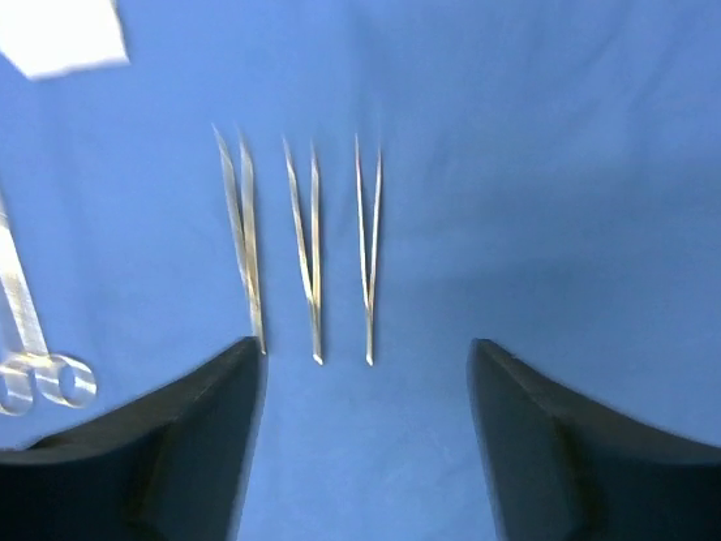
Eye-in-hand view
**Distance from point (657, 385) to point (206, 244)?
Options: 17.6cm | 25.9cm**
25.9cm

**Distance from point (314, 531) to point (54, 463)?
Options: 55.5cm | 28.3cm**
28.3cm

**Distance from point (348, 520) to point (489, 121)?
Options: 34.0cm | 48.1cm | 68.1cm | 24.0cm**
24.0cm

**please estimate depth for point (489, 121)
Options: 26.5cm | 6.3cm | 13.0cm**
26.5cm

